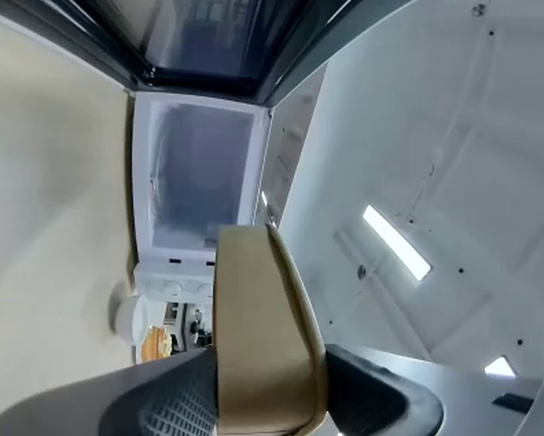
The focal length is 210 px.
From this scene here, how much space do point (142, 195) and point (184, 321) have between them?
1.227 m

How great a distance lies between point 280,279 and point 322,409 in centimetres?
7.7

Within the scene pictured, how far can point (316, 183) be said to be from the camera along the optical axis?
3.431 meters

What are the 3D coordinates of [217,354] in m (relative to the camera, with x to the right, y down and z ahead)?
(-0.028, 0.070, 0.091)

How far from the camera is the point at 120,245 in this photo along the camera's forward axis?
328 mm

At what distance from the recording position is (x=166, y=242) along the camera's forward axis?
40.2 cm

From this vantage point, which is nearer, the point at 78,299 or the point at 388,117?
the point at 78,299

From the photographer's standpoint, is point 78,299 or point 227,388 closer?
point 227,388

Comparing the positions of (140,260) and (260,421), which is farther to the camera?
(140,260)

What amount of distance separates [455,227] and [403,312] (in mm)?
1351

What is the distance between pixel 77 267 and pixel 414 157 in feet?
11.057

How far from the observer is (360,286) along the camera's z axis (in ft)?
10.597

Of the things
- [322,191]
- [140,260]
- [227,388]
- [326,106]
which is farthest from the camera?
[322,191]

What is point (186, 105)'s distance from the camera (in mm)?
331

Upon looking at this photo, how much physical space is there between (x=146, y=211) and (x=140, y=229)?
40 mm

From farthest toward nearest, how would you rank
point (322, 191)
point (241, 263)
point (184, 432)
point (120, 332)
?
point (322, 191) → point (120, 332) → point (241, 263) → point (184, 432)

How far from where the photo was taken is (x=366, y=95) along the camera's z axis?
2.679m

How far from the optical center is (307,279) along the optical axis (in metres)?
4.771

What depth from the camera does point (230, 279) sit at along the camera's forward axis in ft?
0.399

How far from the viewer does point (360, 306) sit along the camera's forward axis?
10.329ft

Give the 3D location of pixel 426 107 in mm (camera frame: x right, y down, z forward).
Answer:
(2093, -1572, 2356)

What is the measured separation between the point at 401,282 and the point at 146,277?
318.8cm

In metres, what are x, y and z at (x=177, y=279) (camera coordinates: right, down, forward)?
(-0.194, 0.124, 0.389)
